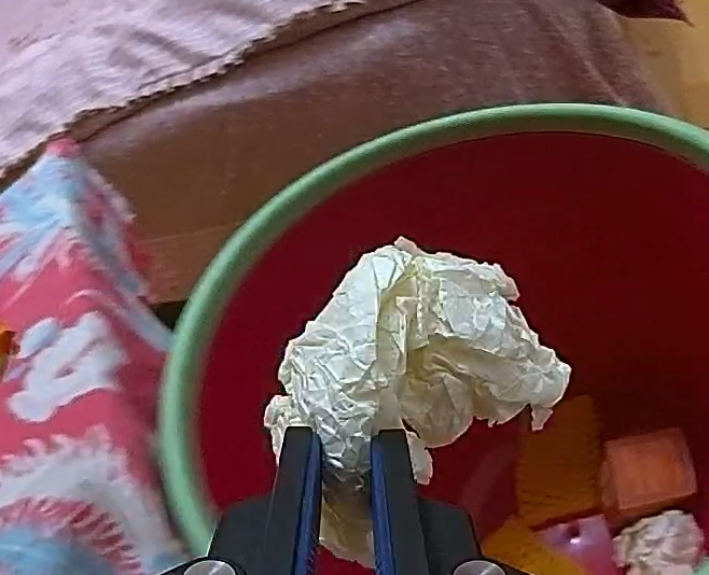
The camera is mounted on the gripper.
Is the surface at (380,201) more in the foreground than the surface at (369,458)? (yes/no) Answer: no
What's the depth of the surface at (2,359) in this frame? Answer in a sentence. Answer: That's 6.9 inches.
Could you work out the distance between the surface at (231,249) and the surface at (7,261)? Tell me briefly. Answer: Roughly 7.5 inches in a straight line.
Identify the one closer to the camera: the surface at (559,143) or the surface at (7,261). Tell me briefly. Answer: The surface at (559,143), I think.
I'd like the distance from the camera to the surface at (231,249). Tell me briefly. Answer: Somewhere near 11.4 inches.
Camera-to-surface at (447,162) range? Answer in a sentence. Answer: It's about 11.9 inches away.
